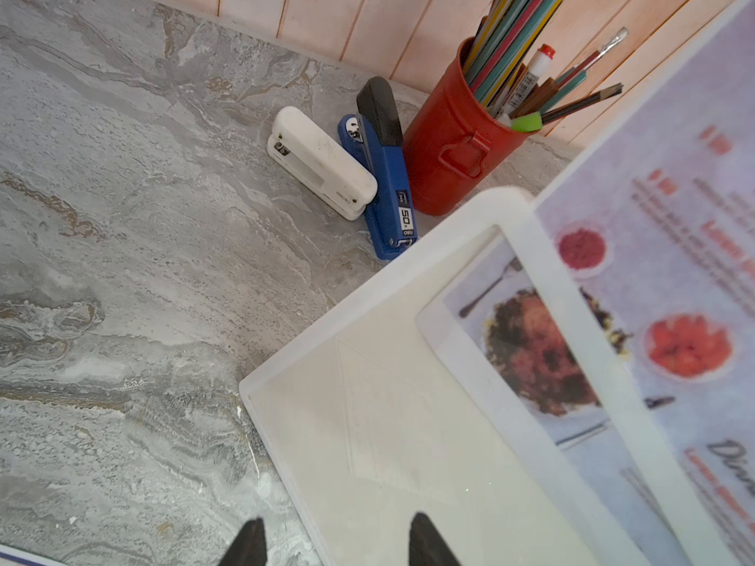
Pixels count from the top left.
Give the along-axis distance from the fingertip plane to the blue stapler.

30.9 cm

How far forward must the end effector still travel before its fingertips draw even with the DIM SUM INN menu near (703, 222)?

1.9 cm

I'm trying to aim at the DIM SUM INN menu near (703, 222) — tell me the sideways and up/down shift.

right: 8.1 cm, up: 7.1 cm

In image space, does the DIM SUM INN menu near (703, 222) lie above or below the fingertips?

above

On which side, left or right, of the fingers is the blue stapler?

right

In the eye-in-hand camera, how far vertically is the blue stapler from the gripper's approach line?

up: 8.5 cm

